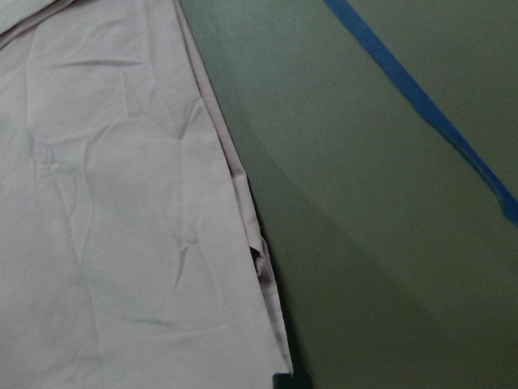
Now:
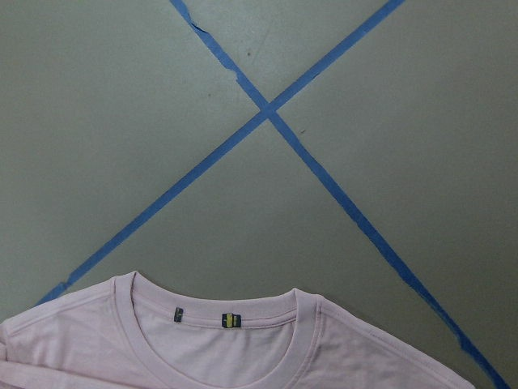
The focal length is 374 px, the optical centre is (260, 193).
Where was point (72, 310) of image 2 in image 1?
out of view
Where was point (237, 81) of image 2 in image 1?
out of view
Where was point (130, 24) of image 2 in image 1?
out of view
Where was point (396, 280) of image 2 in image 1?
[409, 118]
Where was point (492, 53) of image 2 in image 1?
out of view
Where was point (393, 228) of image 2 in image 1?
[409, 42]
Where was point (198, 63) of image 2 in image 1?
out of view
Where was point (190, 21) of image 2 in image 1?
out of view
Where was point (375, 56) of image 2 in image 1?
out of view
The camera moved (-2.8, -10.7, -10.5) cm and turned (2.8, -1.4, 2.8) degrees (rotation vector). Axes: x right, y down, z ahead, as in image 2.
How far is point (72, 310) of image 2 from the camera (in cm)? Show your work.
In image 1: out of view, so can't triangulate
Depth by eye ≈ 36.4 cm
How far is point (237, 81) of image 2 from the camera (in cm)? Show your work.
In image 1: out of view, so can't triangulate
Depth by eye ≈ 36.2 cm
